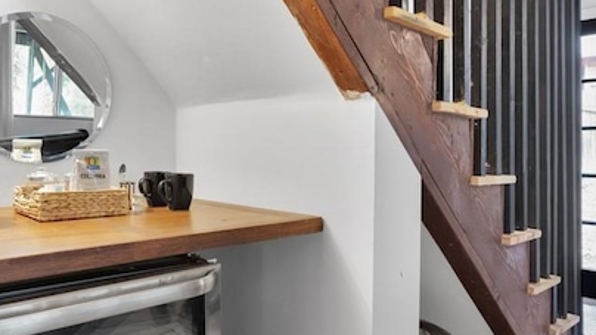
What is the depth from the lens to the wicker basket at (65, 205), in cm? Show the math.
Edge pixels: (13, 203), (131, 206)
Physical span across the line of sight ≈ 30.1 cm
Apparent span = √((131 - 13)² + (206 - 203)²) = 118 px
Focal length ≈ 490 px
Distance = focal length · physical span / apparent span = 490 · 30.1 / 118 = 125.0 cm
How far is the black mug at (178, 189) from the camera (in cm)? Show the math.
Edge pixels: (175, 172), (175, 210)
Physical span across the line of sight ≈ 11.0 cm
Apparent span = 210 - 172 = 38 px
Distance = focal length · physical span / apparent span = 490 · 11.0 / 38 = 141.8 cm
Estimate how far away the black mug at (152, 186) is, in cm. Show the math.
Edge pixels: (152, 170), (152, 207)
Physical span across the line of sight ≈ 11.2 cm
Apparent span = 207 - 170 = 37 px
Distance = focal length · physical span / apparent span = 490 · 11.2 / 37 = 148.3 cm
